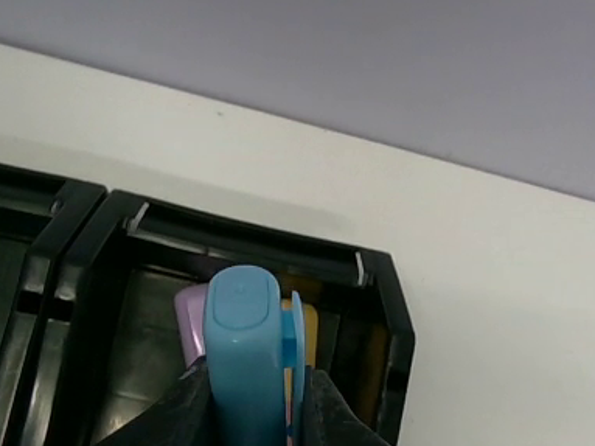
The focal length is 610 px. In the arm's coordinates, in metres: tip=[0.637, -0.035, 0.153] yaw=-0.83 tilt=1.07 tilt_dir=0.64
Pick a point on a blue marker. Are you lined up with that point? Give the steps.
Blue marker: pixel (244, 351)
Spot straight below the gripper: (262, 378)
Error right in the picture ≈ -0.009 m
Error up in the picture ≈ 0.002 m
Picture right, in the arm's axes = (cos(yaw), sin(yaw)) = (cos(-0.83), sin(-0.83)) = (0.675, -0.738)
Picture up, in the arm's axes = (-sin(yaw), cos(yaw)) = (0.738, 0.675)
Move = error right × picture right + error up × picture up = -0.009 × (0.675, -0.738) + 0.002 × (0.738, 0.675) = (-0.005, 0.008) m
Target = tip + move = (0.637, -0.035) + (-0.005, 0.008) = (0.632, -0.027) m
Length of the move = √((-0.005)² + 0.008²) = 0.009 m
Lined up (within 0.02 m)? 0.009 < 0.02, so yes
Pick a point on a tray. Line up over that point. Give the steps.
Tray: pixel (241, 236)
Spot straight below the gripper: (262, 378)
Error right in the picture ≈ 0.001 m
Error up in the picture ≈ 0.062 m
Picture right, in the arm's axes = (cos(yaw), sin(yaw)) = (cos(-0.83), sin(-0.83)) = (0.675, -0.738)
Picture up, in the arm's axes = (-sin(yaw), cos(yaw)) = (0.738, 0.675)
Move = error right × picture right + error up × picture up = 0.001 × (0.675, -0.738) + 0.062 × (0.738, 0.675) = (0.046, 0.041) m
Target = tip + move = (0.637, -0.035) + (0.046, 0.041) = (0.683, 0.006) m
Length of the move = √(0.046² + 0.041²) = 0.062 m
Lined up before the move (within 0.02 m)? 0.062 ≥ 0.02, so no
